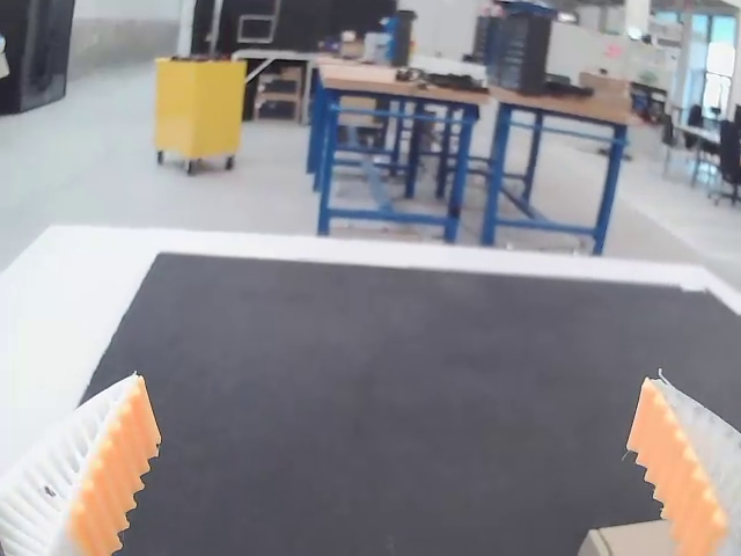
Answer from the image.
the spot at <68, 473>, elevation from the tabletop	0.28 m.
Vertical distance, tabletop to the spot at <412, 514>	0.00 m.
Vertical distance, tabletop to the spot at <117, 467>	0.27 m.
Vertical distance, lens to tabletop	0.35 m.
